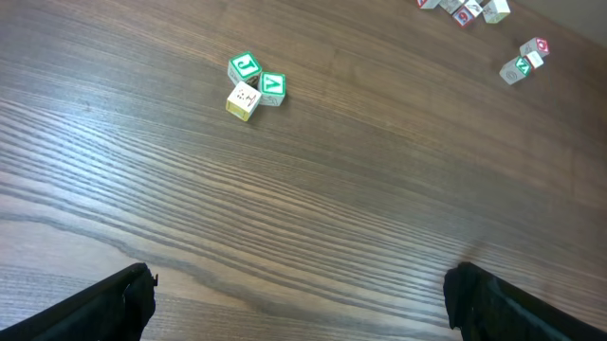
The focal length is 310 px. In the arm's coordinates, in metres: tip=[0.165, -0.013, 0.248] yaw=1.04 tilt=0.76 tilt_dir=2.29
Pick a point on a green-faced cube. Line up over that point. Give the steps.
Green-faced cube: pixel (243, 67)
Where the gripper would land: (234, 260)
Gap right in the image ≈ -0.006 m (measured parallel to the ground, though from here the point appears right of the landing spot)
Gap up in the image ≈ 0.223 m
Image right, in the arm's axes = (cos(yaw), sin(yaw)) = (cos(1.04), sin(1.04)) = (0.506, 0.862)
Image up, in the arm's axes = (-sin(yaw), cos(yaw)) = (-0.862, 0.506)
Move = gap right · image right + gap up · image up = -0.006 · (0.506, 0.862) + 0.223 · (-0.862, 0.506) = (-0.195, 0.108) m
Goal = tip + move = (0.165, -0.013) + (-0.195, 0.108) = (-0.030, 0.095) m
Distance to move = √((-0.195)² + 0.108²) = 0.223 m
Lined up before the move (within 0.02 m)? 0.223 ≥ 0.02, so no
